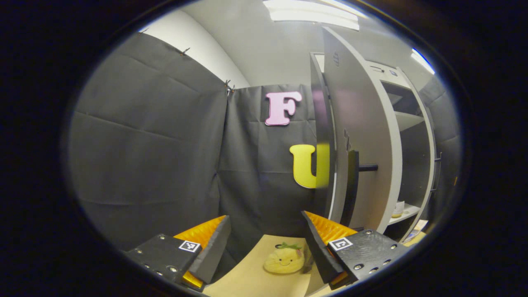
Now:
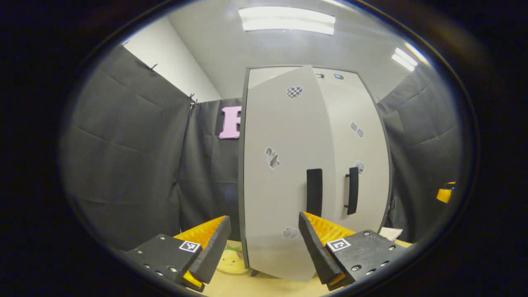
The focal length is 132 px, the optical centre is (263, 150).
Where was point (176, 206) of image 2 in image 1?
[215, 200]
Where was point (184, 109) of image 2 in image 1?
[221, 95]
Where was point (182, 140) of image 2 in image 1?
[222, 127]
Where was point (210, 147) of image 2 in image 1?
[256, 134]
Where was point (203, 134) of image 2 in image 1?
[247, 120]
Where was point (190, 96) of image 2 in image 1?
[226, 82]
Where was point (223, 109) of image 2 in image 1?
[268, 94]
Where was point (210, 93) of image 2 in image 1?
[243, 82]
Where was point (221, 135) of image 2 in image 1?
[267, 122]
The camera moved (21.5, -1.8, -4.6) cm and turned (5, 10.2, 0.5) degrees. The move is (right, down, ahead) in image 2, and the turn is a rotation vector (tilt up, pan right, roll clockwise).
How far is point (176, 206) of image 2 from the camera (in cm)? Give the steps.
Match in image 1: (215, 200)
Lens distortion: too large to triangulate
Depth ~ 84.6 cm
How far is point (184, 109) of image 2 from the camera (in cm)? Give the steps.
Match in image 1: (221, 95)
Lens distortion: too large to triangulate
Depth ~ 110.7 cm
